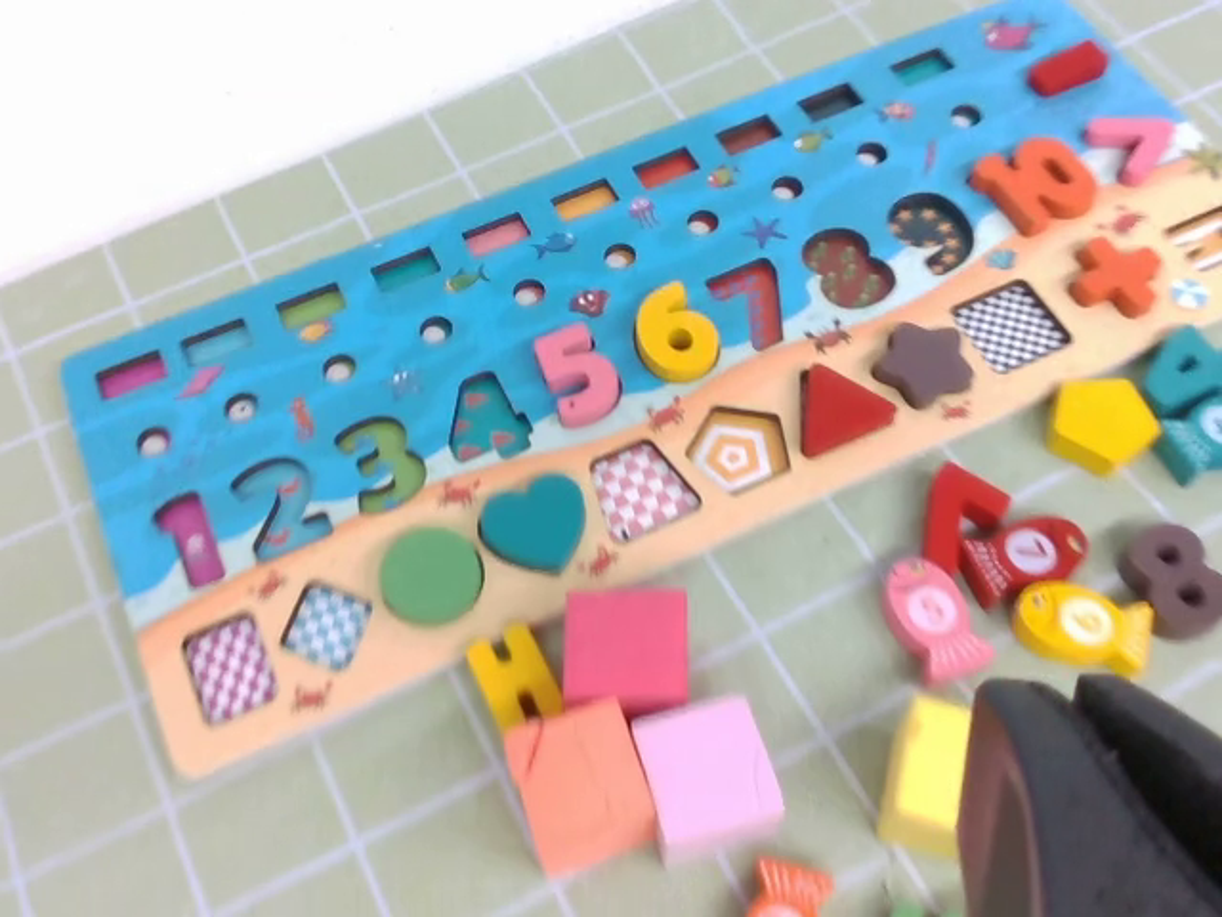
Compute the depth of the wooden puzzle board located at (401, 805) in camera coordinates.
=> 35.6 centimeters
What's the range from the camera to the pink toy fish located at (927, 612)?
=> 36.7 centimeters
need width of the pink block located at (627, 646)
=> 3.6 centimeters
